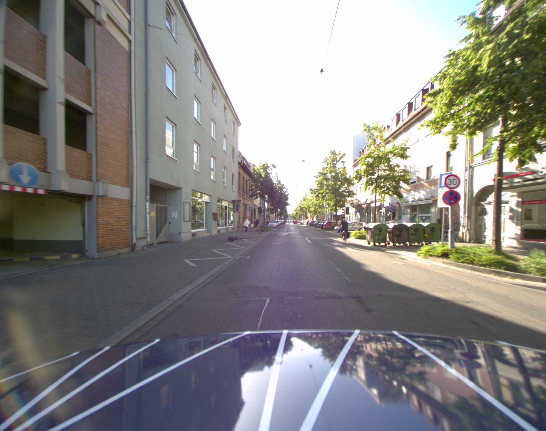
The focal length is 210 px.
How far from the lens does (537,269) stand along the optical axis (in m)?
5.46

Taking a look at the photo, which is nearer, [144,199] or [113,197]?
[113,197]

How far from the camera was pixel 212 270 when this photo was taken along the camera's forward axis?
24.0 feet

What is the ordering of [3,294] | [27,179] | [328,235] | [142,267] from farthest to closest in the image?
[328,235]
[142,267]
[27,179]
[3,294]

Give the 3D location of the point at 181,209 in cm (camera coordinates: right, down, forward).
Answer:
(-527, -35, 1286)

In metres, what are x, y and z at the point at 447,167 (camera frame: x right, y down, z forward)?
(14.00, -3.82, 16.35)

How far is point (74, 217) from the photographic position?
8.05 m

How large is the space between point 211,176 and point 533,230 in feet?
67.8

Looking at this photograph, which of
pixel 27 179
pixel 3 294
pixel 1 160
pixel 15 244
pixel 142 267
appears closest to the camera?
pixel 3 294

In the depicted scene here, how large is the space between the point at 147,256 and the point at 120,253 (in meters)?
0.88

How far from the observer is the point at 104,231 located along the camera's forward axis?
25.6 ft

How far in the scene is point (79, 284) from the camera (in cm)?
536

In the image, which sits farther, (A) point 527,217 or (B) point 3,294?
(A) point 527,217

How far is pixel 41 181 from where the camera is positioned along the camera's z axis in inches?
238

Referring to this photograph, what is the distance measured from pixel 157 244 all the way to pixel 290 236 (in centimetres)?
1168

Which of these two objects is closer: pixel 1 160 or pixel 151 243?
pixel 1 160

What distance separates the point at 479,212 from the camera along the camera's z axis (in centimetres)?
1351

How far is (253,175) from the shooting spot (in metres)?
36.0

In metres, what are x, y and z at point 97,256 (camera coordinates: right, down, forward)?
(-5.88, 1.41, 7.54)

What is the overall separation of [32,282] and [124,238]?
3.37 metres

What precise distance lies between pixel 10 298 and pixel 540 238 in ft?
64.4

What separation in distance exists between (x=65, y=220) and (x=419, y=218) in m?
24.3

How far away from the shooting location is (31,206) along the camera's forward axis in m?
8.19
